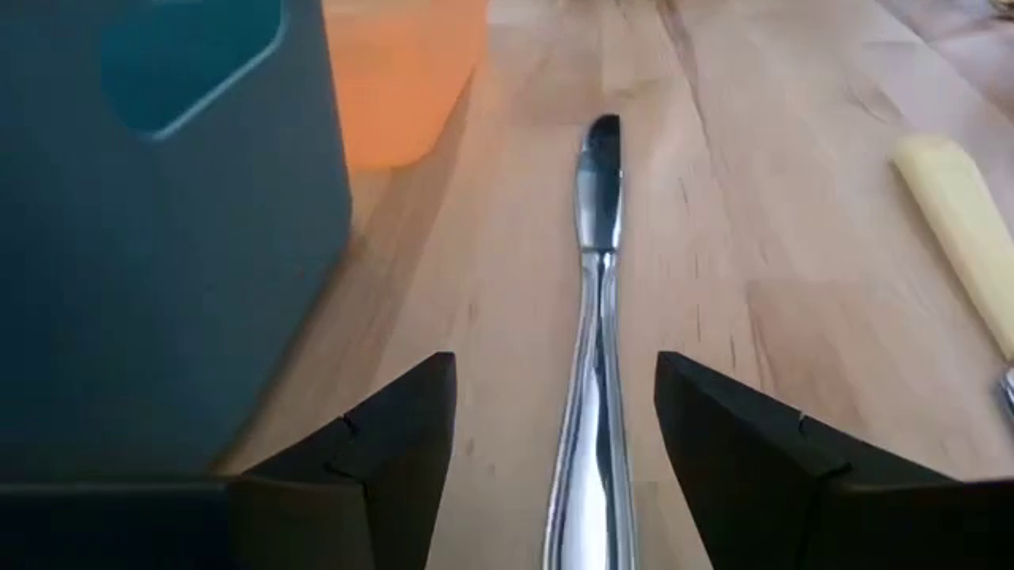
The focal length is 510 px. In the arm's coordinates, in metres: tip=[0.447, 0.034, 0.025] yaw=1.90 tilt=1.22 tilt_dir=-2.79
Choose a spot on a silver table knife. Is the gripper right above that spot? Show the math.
Silver table knife: pixel (590, 524)
Going straight down, the gripper lands at: (558, 450)
Error right in the picture ≈ 0.007 m
Error up in the picture ≈ -0.018 m
Picture right, in the arm's axes = (cos(yaw), sin(yaw)) = (cos(1.90), sin(1.90)) = (-0.323, 0.946)
Picture up, in the arm's axes = (-sin(yaw), cos(yaw)) = (-0.946, -0.323)
Move = error right · picture right + error up · picture up = 0.007 · (-0.323, 0.946) + (-0.018) · (-0.946, -0.323) = (0.015, 0.012) m
Target = tip + move = (0.447, 0.034) + (0.015, 0.012) = (0.462, 0.046) m
Distance to move = √(0.015² + 0.012²) = 0.019 m
Lined up (within 0.02 m)? 0.019 < 0.02, so yes
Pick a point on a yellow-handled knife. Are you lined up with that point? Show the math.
Yellow-handled knife: pixel (935, 163)
Going straight down, the gripper lands at: (558, 450)
Error right in the picture ≈ 0.147 m
Error up in the picture ≈ 0.104 m
Picture right, in the arm's axes = (cos(yaw), sin(yaw)) = (cos(1.90), sin(1.90)) = (-0.323, 0.946)
Picture up, in the arm's axes = (-sin(yaw), cos(yaw)) = (-0.946, -0.323)
Move = error right · picture right + error up · picture up = 0.147 · (-0.323, 0.946) + 0.104 · (-0.946, -0.323) = (-0.146, 0.105) m
Target = tip + move = (0.447, 0.034) + (-0.146, 0.105) = (0.301, 0.139) m
Distance to move = √((-0.146)² + 0.105²) = 0.180 m
Lined up (within 0.02 m)? 0.180 ≥ 0.02, so no
